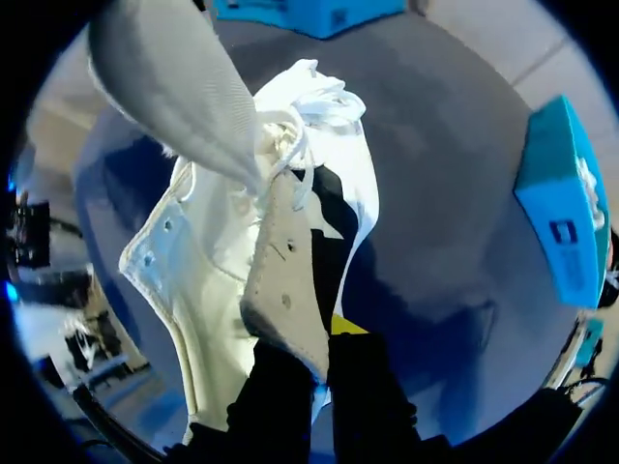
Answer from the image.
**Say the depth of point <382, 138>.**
22.0 centimetres

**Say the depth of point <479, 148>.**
21.7 centimetres

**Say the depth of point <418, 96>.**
21.9 centimetres

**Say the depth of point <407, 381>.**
21.5 centimetres

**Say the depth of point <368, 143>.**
22.0 centimetres

